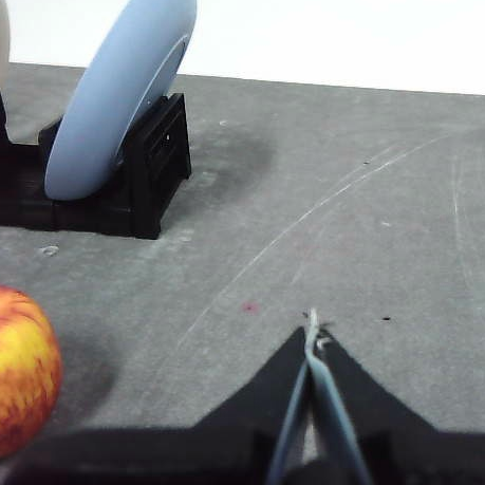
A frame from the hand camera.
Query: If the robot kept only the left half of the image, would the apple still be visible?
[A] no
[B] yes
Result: B
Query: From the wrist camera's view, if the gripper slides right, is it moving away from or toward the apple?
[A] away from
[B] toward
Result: A
